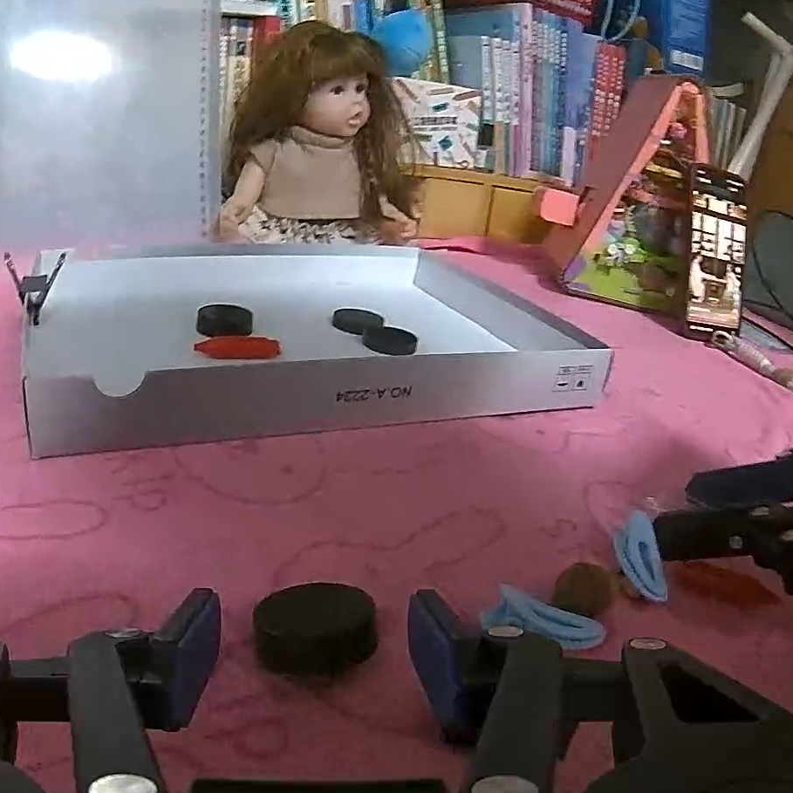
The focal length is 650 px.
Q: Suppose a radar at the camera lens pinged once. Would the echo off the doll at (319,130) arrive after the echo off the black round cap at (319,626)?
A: yes
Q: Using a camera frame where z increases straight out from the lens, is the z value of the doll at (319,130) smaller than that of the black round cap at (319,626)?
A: no
